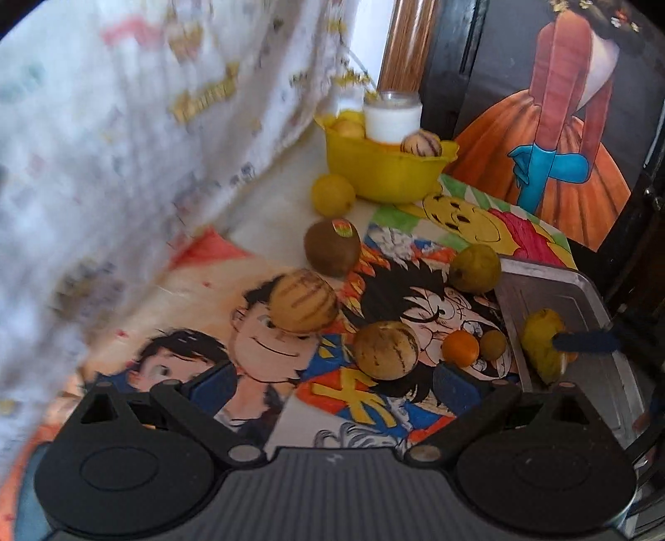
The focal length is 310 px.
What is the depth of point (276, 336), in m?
0.24
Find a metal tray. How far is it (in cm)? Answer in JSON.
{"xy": [527, 288], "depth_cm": 34.4}
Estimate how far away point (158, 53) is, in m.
0.10
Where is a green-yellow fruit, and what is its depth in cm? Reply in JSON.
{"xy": [474, 273], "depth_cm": 29.3}
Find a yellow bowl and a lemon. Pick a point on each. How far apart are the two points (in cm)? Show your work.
Yellow bowl: at (382, 173), depth ≈ 37.7 cm
Lemon: at (333, 194), depth ≈ 36.2 cm
Offset in the image plane ≈ 7.2 cm
Depth offset = 37.7 - 36.2 = 1.5 cm
Distance = √(offset in the image plane² + depth offset²) = √(7.2² + 1.5²) = 7.4 cm
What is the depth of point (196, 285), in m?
0.26
